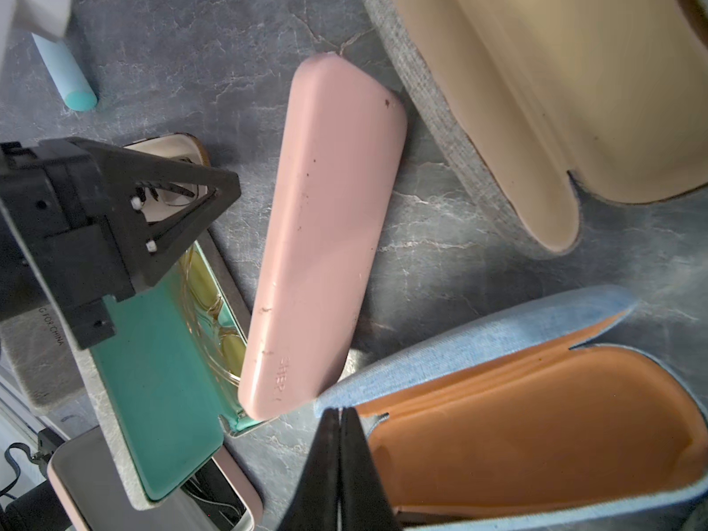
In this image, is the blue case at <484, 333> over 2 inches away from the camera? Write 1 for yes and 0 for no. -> 1
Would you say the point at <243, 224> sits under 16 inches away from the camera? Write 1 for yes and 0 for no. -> 1
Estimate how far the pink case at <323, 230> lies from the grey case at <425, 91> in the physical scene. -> 2.8 inches
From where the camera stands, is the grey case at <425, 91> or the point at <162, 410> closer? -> The grey case at <425, 91>
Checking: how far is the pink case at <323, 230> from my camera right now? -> 5.6 inches
